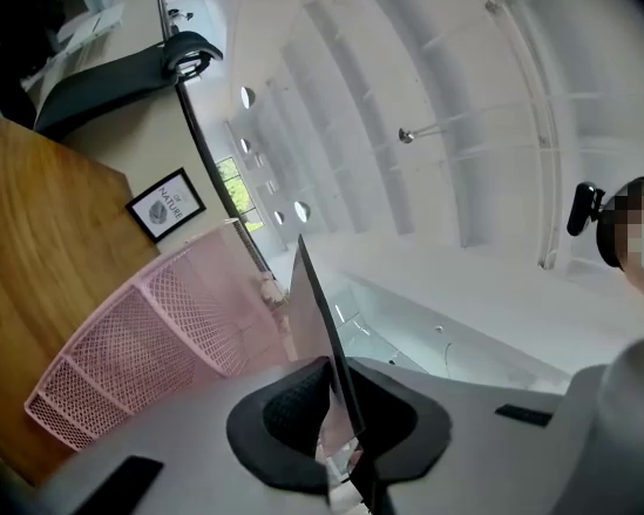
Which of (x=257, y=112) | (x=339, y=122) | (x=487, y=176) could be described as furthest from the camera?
(x=257, y=112)

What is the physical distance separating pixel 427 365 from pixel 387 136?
416.2cm

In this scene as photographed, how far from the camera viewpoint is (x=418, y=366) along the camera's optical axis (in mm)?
2666

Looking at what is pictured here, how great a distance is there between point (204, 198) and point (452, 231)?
119.89 inches

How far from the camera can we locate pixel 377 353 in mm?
3387

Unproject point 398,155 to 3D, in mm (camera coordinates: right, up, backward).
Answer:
(1245, 1739, -2609)

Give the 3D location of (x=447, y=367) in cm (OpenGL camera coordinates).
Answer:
(227.3, -200.3, -241.6)

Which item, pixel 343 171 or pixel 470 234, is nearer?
pixel 470 234

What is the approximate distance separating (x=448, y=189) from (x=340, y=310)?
326.0 cm

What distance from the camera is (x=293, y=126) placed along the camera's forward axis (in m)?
4.37

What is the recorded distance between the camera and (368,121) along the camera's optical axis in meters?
2.74

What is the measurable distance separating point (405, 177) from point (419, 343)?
3.17 m

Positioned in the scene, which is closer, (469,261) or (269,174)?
(469,261)

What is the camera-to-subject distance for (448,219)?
233.8 cm

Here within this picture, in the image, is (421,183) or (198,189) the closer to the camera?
(198,189)

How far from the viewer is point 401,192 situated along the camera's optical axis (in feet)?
9.66

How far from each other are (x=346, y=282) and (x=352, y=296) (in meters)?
0.43

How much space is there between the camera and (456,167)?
184.3cm

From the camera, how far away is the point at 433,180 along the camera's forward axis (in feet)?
7.46

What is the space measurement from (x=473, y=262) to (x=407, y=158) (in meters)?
1.87

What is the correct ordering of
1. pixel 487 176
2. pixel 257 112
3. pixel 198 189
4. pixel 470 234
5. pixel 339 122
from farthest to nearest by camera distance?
pixel 257 112 > pixel 339 122 > pixel 470 234 > pixel 487 176 > pixel 198 189

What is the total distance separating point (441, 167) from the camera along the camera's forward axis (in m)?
2.01

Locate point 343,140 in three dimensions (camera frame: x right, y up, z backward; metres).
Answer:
(0.424, 2.582, -3.504)
